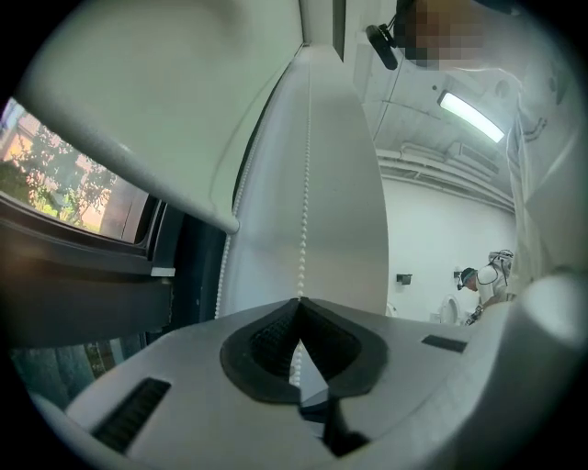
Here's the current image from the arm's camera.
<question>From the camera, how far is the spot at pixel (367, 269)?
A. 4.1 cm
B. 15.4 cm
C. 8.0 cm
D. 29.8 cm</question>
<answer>B.</answer>
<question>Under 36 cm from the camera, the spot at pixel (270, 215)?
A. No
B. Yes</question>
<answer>B.</answer>
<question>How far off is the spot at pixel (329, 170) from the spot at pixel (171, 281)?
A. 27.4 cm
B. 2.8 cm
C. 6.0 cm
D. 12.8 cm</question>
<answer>A.</answer>
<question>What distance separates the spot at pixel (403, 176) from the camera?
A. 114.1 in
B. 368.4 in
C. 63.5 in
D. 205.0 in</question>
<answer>C.</answer>
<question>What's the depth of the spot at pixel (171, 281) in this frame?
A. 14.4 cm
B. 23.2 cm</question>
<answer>A.</answer>
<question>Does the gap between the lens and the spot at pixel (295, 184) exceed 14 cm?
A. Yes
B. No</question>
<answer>A.</answer>
